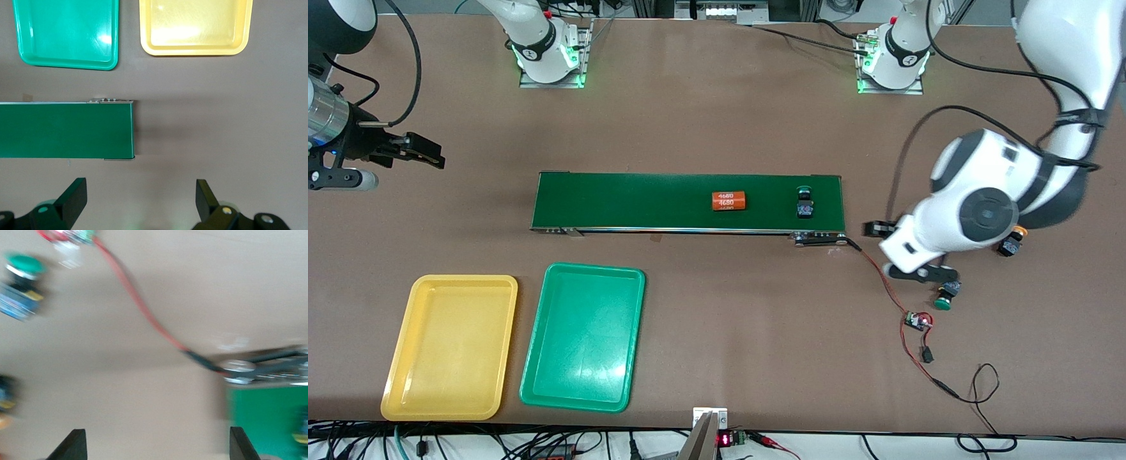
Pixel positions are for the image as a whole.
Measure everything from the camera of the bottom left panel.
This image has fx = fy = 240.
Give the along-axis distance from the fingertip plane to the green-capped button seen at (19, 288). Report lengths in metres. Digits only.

0.155

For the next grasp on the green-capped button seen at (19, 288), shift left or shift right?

left

